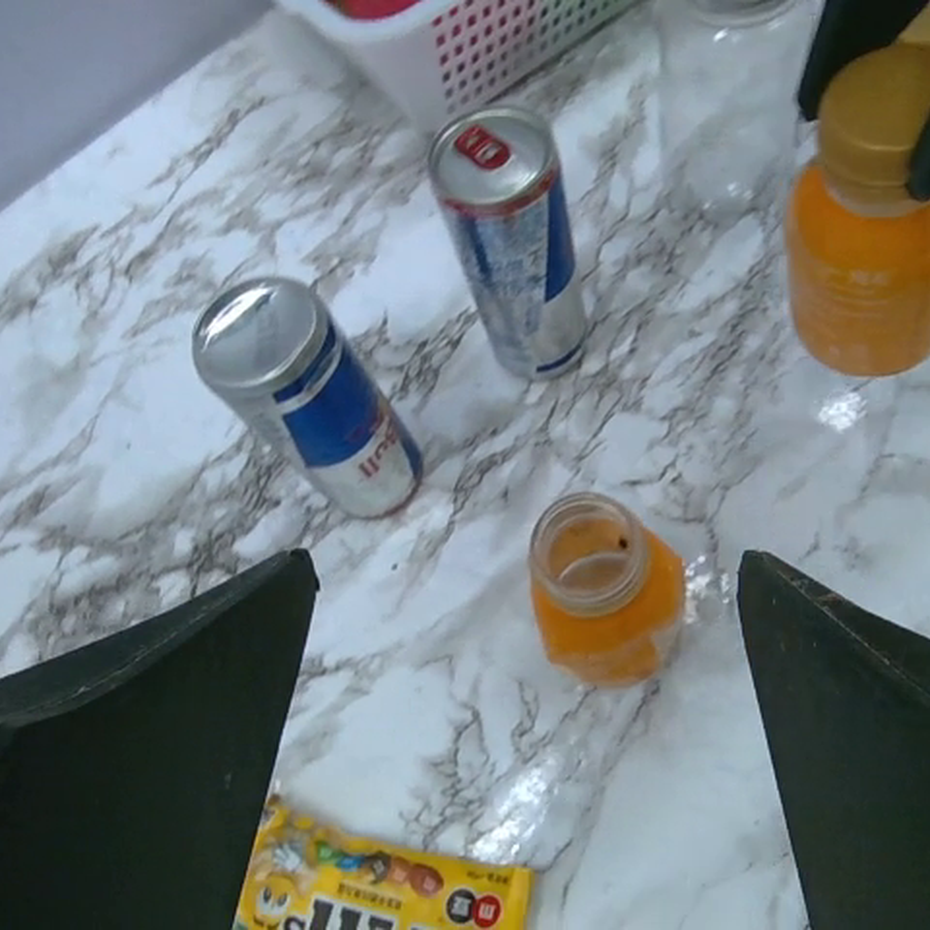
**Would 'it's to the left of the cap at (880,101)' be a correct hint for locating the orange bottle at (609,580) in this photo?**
yes

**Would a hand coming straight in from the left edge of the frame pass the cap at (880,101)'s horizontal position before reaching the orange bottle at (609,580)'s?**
no

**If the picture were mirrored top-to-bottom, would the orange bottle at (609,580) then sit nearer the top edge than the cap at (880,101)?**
yes

